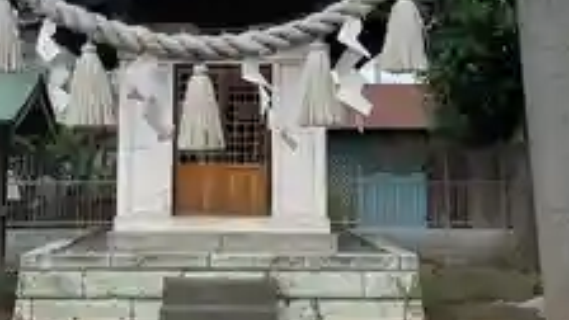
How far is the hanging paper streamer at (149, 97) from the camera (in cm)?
410.2
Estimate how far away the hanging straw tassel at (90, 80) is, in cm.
339.6
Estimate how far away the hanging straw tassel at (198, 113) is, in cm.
362.3
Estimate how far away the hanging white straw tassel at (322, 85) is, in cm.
343.4
